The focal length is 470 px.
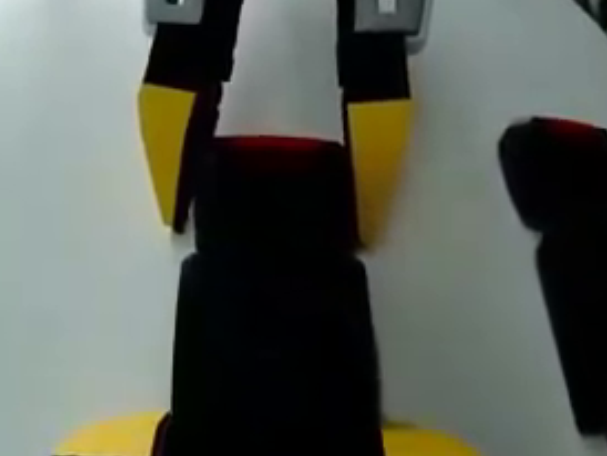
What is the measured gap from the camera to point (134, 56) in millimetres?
229

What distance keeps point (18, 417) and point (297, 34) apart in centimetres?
23.0

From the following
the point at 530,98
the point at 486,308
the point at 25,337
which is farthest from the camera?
the point at 530,98

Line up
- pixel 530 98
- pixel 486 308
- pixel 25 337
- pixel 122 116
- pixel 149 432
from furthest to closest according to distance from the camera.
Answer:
pixel 530 98 > pixel 122 116 > pixel 486 308 > pixel 25 337 > pixel 149 432

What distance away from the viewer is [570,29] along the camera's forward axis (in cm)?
29.4

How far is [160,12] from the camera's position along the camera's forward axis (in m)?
0.14

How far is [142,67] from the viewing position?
0.22m

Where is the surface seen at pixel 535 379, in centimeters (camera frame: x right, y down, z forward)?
(8.2, 5.4, 14.5)

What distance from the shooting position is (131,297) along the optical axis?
152 millimetres

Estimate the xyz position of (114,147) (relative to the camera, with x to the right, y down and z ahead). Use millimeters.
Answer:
(-82, -35, 191)

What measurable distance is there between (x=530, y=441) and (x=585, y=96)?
211 mm

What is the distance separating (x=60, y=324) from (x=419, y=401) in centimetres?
12.2

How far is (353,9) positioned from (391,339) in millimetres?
109

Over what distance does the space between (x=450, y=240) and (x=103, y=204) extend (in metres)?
0.14

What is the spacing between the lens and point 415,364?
14.7 centimetres

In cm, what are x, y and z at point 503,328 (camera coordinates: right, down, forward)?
(7.2, 3.7, 15.6)

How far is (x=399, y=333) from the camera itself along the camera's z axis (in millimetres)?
153

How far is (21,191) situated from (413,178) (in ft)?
0.55

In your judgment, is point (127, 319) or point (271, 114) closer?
point (127, 319)

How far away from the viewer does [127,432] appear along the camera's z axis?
0.09 meters

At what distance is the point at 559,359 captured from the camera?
14.9 centimetres

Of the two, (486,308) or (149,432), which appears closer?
(149,432)

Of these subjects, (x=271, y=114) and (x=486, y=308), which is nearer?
(x=486, y=308)
